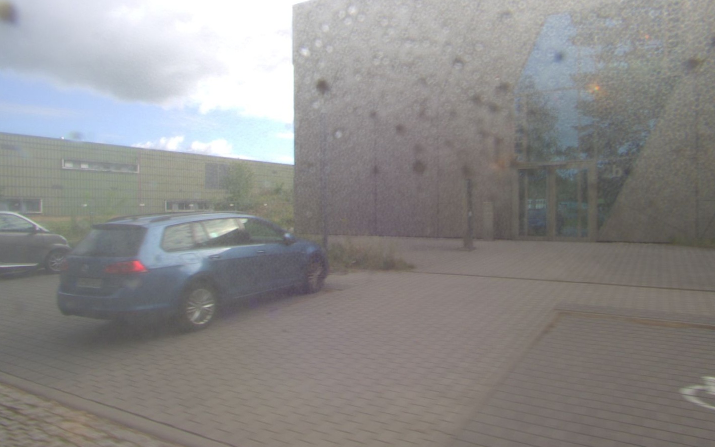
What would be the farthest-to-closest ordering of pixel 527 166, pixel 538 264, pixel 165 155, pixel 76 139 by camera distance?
pixel 165 155
pixel 76 139
pixel 527 166
pixel 538 264

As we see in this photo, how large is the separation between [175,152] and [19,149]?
22.2 meters

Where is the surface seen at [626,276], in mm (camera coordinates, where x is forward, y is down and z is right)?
(9432, 995, 5269)

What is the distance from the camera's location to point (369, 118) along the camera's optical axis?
1997cm

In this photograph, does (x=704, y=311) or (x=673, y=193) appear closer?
(x=704, y=311)

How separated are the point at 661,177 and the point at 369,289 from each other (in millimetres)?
10956

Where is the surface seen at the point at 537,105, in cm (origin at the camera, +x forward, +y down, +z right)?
(3932, -920, 1472)

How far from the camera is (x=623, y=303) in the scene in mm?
7156

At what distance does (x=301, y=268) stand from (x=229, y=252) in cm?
169

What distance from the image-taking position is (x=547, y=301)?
744 cm

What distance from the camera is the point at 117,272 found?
5.82 m

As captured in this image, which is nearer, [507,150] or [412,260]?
[412,260]

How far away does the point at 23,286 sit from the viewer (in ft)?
33.7

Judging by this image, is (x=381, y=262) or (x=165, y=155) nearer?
(x=381, y=262)

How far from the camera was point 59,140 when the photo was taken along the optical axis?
65.5 metres

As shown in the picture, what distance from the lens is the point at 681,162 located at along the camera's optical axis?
14.2 m

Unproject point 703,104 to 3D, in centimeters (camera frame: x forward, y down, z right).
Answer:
(1387, -333, 1013)

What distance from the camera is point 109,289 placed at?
19.4 feet

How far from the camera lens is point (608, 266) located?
422 inches

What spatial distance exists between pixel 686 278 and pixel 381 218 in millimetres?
12093

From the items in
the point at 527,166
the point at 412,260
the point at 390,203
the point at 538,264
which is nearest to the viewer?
the point at 538,264

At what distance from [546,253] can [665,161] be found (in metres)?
5.07

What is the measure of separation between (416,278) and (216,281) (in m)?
4.25
